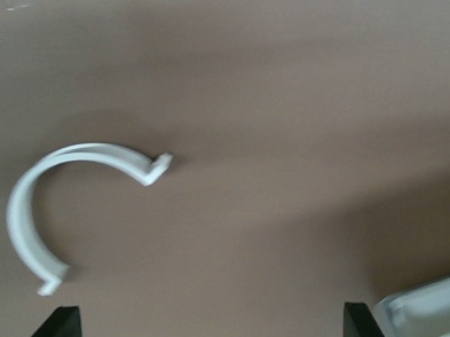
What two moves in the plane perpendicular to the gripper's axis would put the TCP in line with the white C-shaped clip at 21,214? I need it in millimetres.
Shift 204 mm left and 28 mm down.
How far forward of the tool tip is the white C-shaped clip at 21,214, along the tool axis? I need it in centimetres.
26.0 cm or so.
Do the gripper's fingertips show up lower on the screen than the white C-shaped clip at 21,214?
Yes.
